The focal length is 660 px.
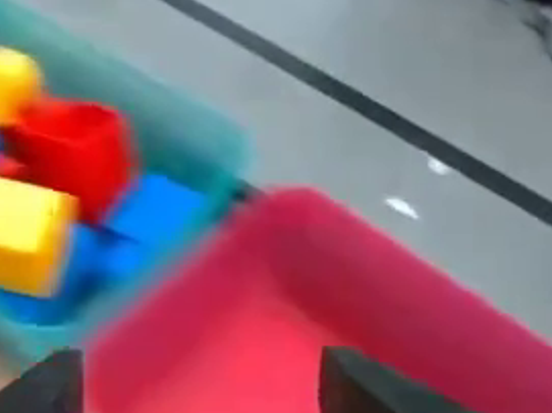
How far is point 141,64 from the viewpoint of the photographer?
5.651 feet

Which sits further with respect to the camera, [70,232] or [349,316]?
[349,316]

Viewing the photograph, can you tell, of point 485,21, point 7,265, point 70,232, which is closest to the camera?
point 7,265

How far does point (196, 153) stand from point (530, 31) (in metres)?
1.98

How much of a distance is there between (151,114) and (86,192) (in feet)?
0.16

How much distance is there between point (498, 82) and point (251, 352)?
5.754 ft

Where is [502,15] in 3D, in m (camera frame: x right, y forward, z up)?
(0.624, 2.113, 0.543)

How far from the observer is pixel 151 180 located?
0.952ft

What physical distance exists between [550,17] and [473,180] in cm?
77.0

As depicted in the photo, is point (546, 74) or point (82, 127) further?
point (546, 74)

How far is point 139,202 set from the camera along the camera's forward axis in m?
0.28

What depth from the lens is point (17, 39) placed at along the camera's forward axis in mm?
311

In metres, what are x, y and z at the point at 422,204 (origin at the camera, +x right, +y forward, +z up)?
(0.309, 1.557, 0.001)

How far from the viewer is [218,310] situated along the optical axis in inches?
11.00

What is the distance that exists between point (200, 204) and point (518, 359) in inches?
5.23

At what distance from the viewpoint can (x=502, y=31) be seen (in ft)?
6.75

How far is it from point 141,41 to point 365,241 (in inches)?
64.79

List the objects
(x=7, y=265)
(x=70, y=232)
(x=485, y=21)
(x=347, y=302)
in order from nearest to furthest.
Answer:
(x=7, y=265)
(x=70, y=232)
(x=347, y=302)
(x=485, y=21)

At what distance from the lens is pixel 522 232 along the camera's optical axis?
5.087 feet

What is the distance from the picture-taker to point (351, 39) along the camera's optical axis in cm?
193.2

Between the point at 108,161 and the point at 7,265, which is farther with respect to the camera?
the point at 108,161

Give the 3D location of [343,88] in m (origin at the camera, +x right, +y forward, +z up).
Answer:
(0.157, 1.782, 0.297)

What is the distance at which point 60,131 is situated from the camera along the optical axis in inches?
10.84
